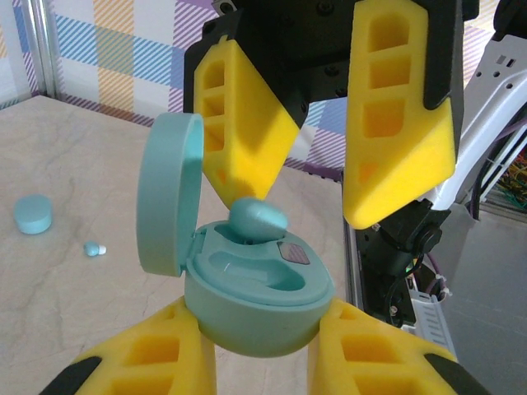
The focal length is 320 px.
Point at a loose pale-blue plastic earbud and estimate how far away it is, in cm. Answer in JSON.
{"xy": [95, 248], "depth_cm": 40.8}
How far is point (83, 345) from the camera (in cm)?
32.2
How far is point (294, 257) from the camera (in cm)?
9.1
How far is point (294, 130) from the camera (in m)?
0.154
